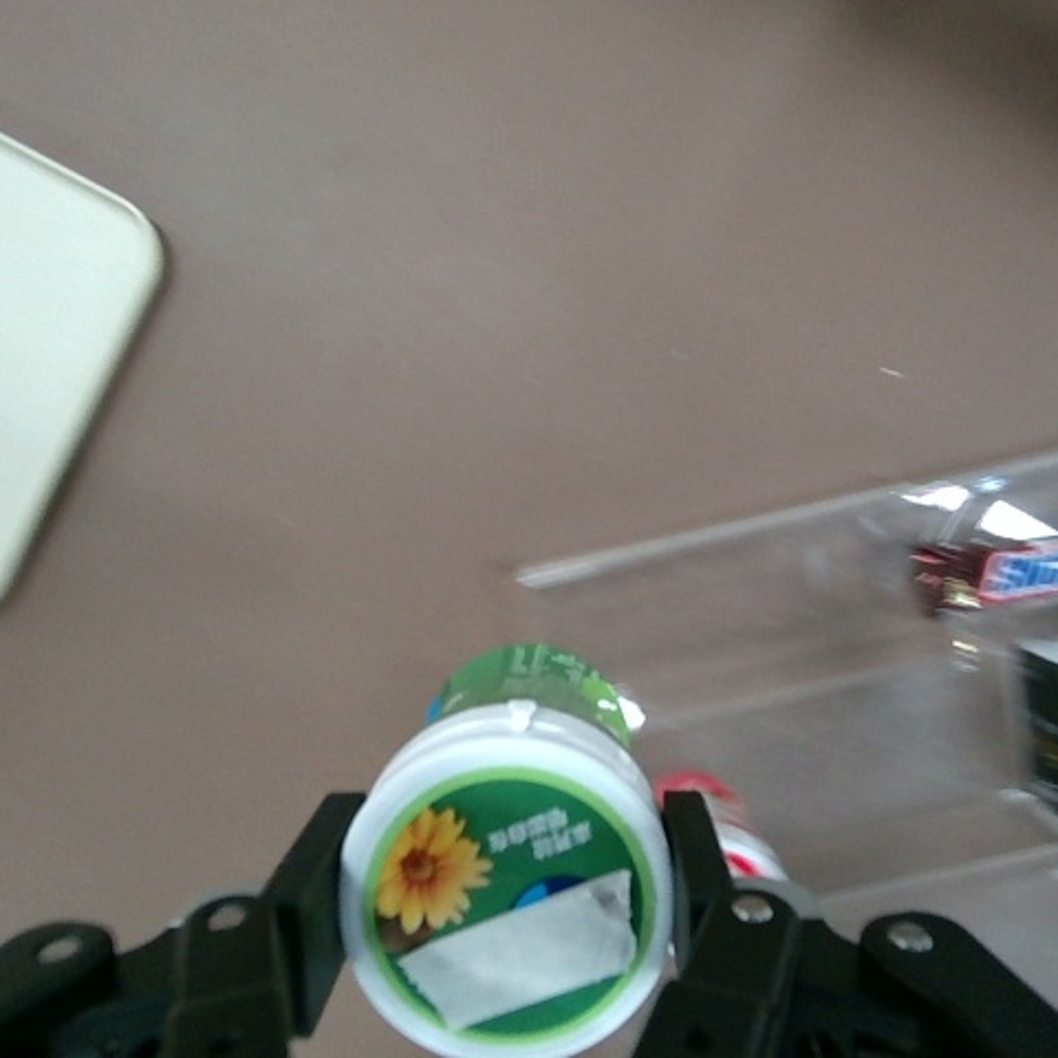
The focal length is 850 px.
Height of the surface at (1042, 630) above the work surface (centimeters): 1.6
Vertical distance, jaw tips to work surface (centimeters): 34.5
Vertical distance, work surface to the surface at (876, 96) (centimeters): 0.0
